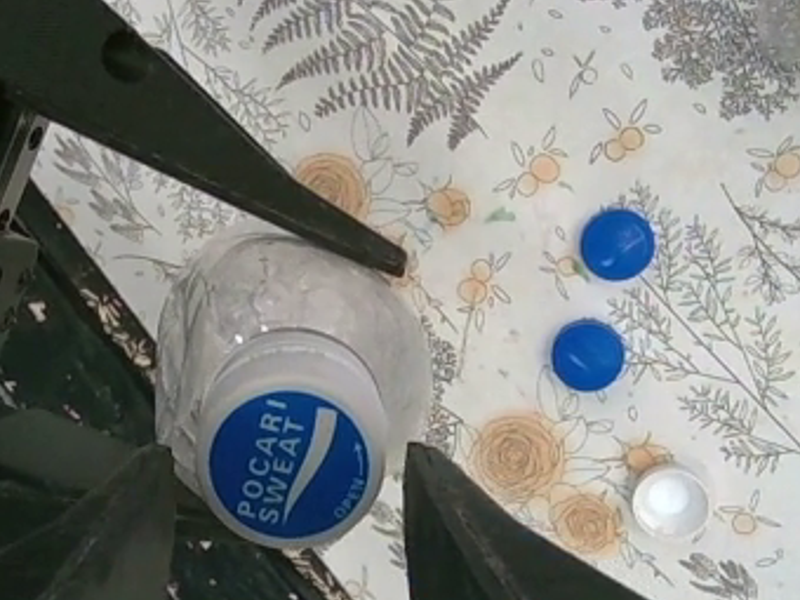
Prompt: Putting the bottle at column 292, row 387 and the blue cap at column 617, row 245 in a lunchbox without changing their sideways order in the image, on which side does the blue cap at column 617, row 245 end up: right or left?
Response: right

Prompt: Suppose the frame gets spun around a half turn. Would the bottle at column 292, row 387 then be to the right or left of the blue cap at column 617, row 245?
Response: right

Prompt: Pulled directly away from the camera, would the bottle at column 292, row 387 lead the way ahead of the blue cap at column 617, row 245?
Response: no

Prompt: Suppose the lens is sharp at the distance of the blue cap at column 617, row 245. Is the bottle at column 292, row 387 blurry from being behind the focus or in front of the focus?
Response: in front of the focus

